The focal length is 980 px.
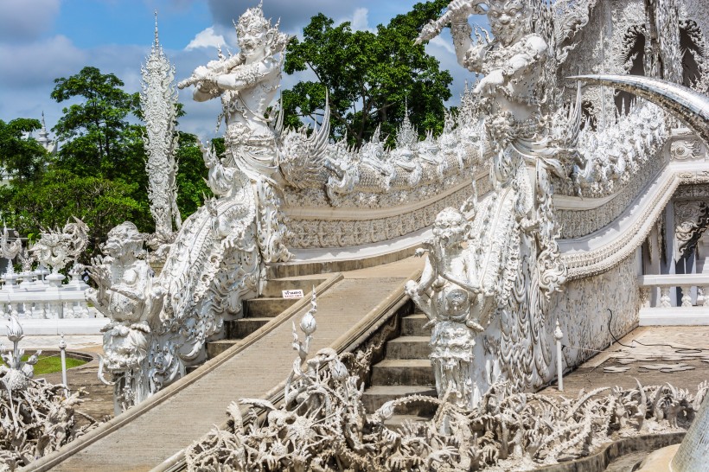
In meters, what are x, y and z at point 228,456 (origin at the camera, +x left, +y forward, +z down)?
(0.74, 5.75, 1.30)

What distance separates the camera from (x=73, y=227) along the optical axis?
69.8 ft

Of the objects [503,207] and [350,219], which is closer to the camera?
[503,207]

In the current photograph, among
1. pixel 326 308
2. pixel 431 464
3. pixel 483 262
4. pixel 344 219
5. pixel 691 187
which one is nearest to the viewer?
pixel 431 464

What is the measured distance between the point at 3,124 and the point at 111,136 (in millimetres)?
6274

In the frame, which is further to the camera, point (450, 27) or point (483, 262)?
point (450, 27)

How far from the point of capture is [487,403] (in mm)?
6344

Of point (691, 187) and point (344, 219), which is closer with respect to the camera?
point (344, 219)

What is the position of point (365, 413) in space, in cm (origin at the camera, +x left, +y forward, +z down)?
(-7, 628, 114)

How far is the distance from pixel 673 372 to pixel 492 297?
290cm

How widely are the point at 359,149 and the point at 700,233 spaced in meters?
6.18

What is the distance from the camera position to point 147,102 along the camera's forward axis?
23.7 meters

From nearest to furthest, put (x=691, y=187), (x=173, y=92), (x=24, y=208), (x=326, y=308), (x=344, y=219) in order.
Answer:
(x=326, y=308)
(x=344, y=219)
(x=691, y=187)
(x=173, y=92)
(x=24, y=208)

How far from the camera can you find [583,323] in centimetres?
942

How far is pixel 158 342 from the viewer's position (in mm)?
7828

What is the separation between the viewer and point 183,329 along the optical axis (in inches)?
320

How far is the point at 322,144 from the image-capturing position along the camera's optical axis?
9.88 m

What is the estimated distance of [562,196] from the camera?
886cm

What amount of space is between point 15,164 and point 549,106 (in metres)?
30.9

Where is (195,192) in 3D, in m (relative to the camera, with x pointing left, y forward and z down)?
(5.04, 31.00, -1.39)

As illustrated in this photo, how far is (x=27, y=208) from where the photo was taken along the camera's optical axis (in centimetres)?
2902

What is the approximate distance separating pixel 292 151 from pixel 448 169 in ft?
12.5

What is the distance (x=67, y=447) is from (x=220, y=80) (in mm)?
4128
